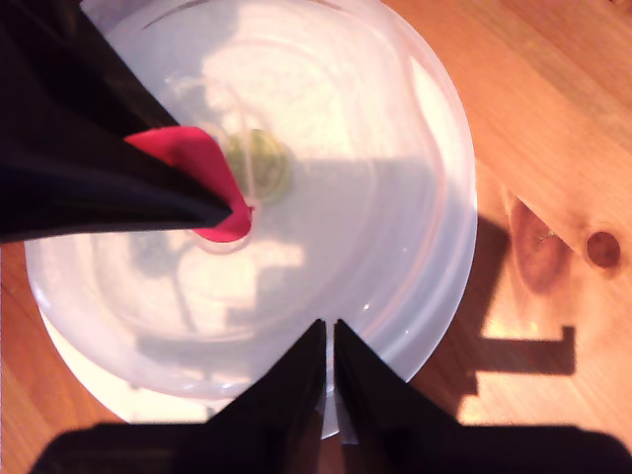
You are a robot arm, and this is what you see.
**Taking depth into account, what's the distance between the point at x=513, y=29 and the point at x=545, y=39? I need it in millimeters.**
15 millimeters.

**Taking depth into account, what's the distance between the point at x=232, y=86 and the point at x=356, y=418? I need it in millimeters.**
172 millimeters.

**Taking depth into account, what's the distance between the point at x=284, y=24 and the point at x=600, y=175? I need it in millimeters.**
156 millimeters.

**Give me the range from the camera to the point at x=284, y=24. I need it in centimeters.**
20.8 centimeters.

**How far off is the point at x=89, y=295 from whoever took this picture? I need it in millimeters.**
202 millimeters.

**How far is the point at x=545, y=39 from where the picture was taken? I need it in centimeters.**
20.8 centimeters.

